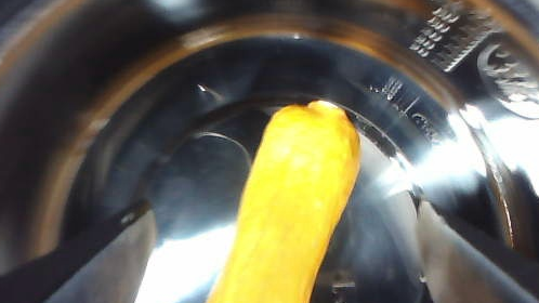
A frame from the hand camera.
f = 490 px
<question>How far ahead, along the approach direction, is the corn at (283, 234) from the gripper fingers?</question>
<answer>Approximately 22mm</answer>
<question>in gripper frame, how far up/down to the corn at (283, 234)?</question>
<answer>Down by 22mm</answer>
